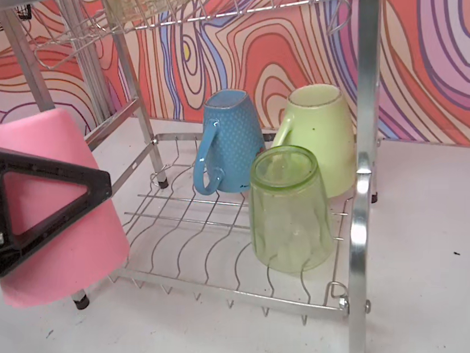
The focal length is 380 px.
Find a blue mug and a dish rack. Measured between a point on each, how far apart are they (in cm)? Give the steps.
Blue mug: pixel (233, 143), depth ≈ 45.1 cm
Dish rack: pixel (187, 231), depth ≈ 52.9 cm
Difference across the image ≈ 12.2 cm
Depth difference = 52.9 - 45.1 = 7.8 cm
Straight-line distance = √(difference across the image² + depth difference²) = √(12.2² + 7.8²) = 14.5 cm
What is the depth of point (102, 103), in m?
0.947
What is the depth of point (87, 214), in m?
0.234
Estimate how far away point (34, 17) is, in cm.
79.8
